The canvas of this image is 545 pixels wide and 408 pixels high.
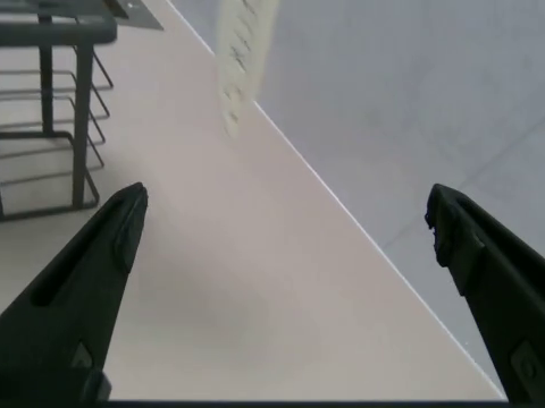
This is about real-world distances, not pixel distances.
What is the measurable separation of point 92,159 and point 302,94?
39.0 cm

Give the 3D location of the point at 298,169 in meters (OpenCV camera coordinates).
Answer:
(0.040, -0.056, 0.607)

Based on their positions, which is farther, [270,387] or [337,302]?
[337,302]

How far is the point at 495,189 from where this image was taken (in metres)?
0.485

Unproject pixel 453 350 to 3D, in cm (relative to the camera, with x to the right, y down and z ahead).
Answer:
(25.5, 20.8, 52.7)

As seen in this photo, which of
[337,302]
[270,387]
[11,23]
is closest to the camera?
[11,23]

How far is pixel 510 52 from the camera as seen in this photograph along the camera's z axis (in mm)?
443

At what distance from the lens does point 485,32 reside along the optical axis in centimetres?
45.5

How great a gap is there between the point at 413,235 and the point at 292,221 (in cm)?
19.8

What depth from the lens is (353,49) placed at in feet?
1.926

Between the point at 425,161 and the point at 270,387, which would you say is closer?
the point at 270,387

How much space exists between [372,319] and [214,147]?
32.7cm

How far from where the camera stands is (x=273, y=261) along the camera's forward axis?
1.548ft

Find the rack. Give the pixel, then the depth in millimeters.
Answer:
(5, 125), 412 millimeters

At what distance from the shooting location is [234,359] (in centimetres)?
37.5

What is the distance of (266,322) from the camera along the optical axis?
41.6 centimetres

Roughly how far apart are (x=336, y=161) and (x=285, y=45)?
23.6 centimetres

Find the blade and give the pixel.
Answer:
(242, 57)

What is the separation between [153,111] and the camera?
0.538 meters
